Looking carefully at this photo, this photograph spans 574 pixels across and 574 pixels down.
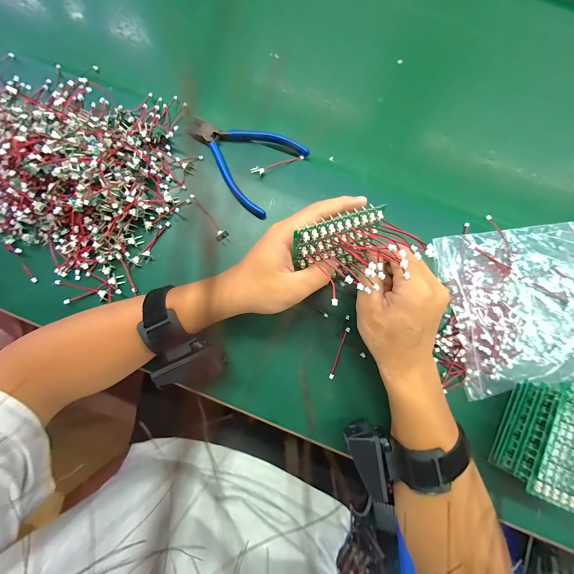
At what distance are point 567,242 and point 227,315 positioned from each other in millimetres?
386

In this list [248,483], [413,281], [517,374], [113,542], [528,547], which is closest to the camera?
[413,281]

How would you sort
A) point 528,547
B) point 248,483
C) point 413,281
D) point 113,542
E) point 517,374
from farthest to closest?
point 528,547, point 248,483, point 517,374, point 113,542, point 413,281

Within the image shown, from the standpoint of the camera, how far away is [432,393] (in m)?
0.24

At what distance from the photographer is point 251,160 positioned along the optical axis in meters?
0.35

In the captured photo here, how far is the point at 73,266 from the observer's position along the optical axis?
310mm

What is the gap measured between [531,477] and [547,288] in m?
0.19

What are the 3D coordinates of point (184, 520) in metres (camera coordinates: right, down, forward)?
(-0.117, 0.267, 0.319)

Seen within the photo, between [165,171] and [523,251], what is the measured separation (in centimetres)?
42.4

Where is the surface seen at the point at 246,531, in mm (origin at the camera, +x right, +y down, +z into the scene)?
(-54, 326, 371)

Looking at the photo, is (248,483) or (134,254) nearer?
(134,254)

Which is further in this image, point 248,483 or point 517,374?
point 248,483

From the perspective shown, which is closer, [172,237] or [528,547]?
[172,237]

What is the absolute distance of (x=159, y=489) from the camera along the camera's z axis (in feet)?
1.06

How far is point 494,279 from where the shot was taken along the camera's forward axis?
0.31 metres

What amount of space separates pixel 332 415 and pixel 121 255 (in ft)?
0.95

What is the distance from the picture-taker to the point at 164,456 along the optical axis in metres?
0.43

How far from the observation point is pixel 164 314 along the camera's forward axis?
0.792 feet

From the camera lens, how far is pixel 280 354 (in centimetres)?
31.0

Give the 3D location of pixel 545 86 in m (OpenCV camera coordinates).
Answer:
(0.467, -0.362, 0.504)

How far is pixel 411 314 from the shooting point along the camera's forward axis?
21.9 centimetres

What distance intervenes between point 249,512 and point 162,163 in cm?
46.9

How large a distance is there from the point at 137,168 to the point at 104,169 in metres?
0.03
